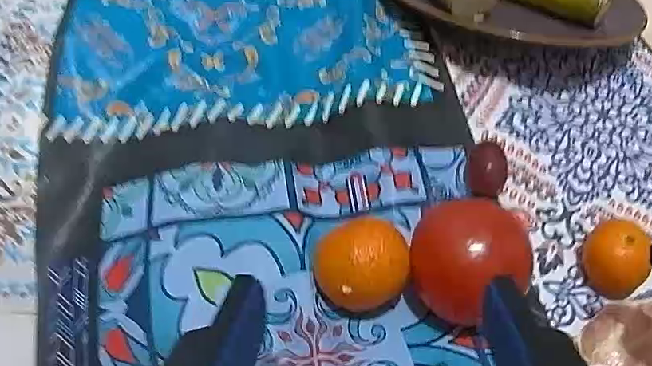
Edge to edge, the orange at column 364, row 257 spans 3.6 cm.
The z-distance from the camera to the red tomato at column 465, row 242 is 17.1 cm.
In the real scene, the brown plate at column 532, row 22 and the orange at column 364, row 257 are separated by 21.1 cm, point to point.
